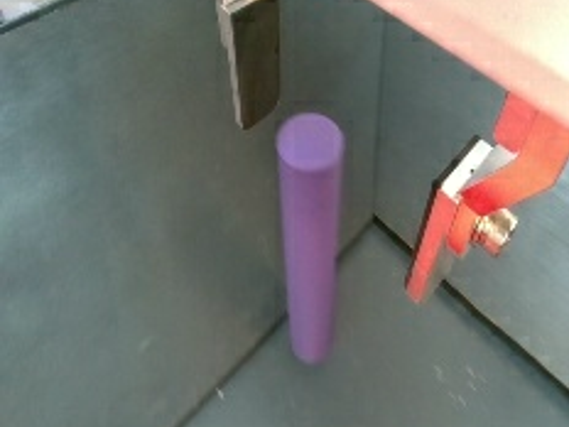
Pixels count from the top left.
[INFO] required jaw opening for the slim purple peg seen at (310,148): 2.9 cm
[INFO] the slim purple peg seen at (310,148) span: 14.7 cm
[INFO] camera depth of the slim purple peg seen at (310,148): 18.6 cm
